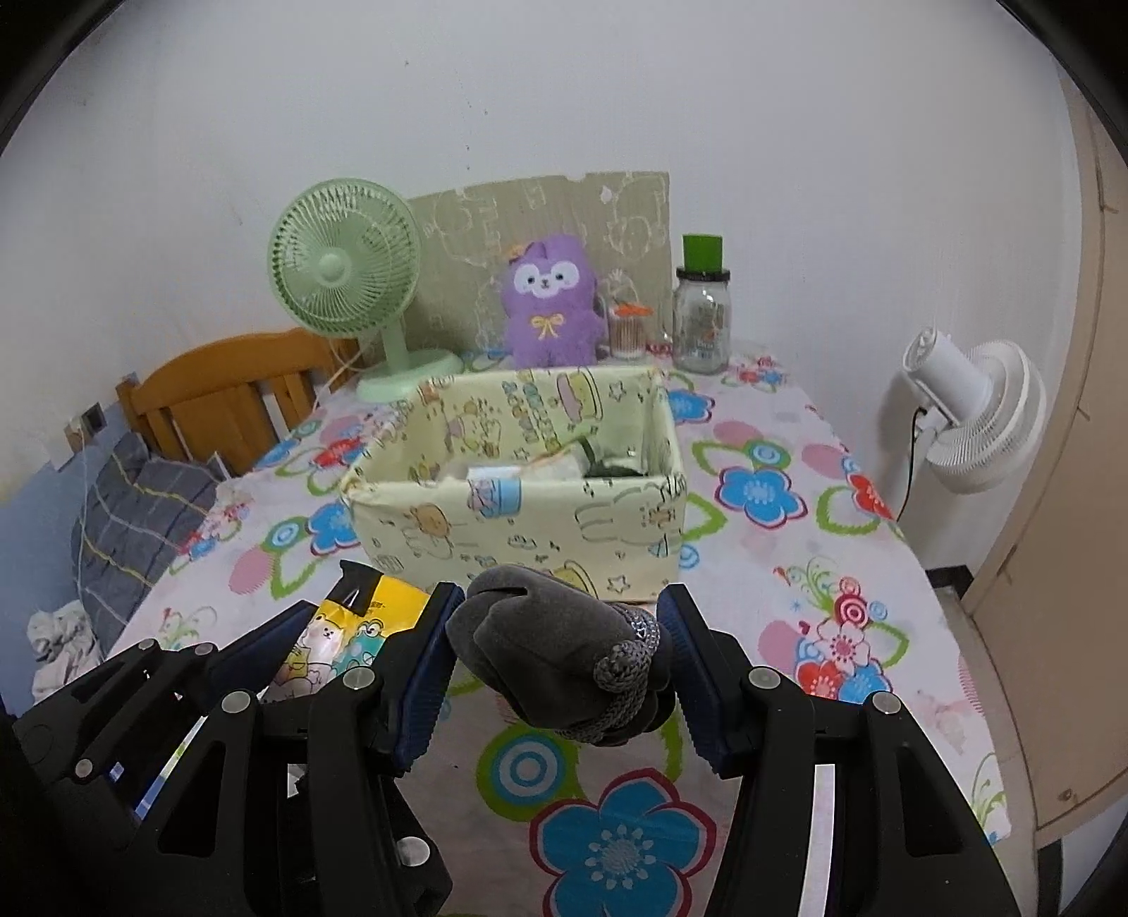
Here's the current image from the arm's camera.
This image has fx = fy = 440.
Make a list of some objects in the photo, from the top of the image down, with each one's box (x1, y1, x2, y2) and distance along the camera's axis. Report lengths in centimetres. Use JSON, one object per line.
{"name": "green desk fan", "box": [269, 178, 463, 403], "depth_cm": 41.5}
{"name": "purple plush toy", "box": [501, 234, 605, 369], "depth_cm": 54.6}
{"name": "glass jar", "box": [673, 268, 732, 375], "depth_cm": 50.3}
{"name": "clear plastic container", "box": [608, 303, 654, 360], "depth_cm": 58.0}
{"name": "wooden headboard", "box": [116, 329, 357, 475], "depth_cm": 77.5}
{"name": "yellow storage box", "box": [341, 365, 687, 602], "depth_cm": 23.0}
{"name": "yellow snack bag", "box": [264, 561, 430, 701], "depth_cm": 12.1}

